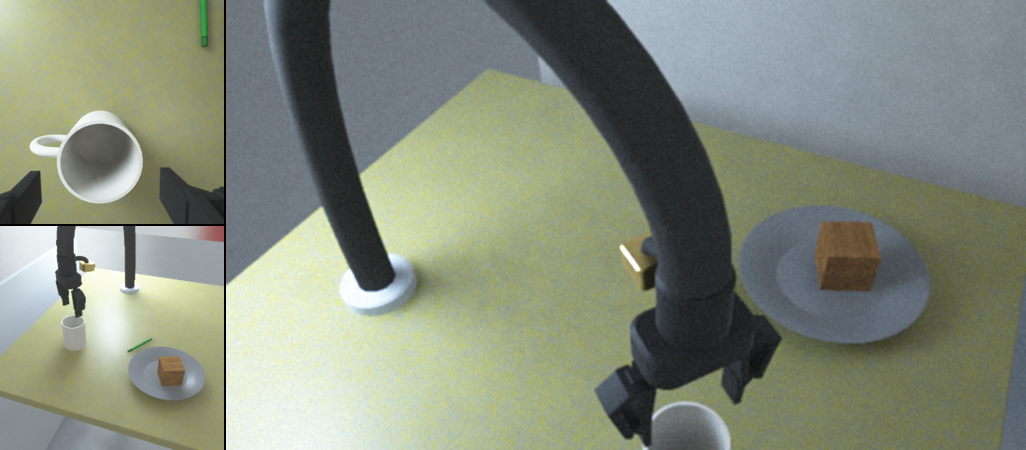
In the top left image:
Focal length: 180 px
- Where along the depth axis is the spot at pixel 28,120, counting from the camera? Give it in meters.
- Approx. 0.247 m.
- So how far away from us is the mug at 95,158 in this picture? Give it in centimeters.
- Approx. 25.3 cm.
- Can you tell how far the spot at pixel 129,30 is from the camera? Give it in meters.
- Approx. 0.244 m.
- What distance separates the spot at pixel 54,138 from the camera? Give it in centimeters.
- Approx. 22.2 cm.
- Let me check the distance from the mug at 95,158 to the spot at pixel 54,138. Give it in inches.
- Approx. 2.5 in.
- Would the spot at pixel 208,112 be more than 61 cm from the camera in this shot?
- No.
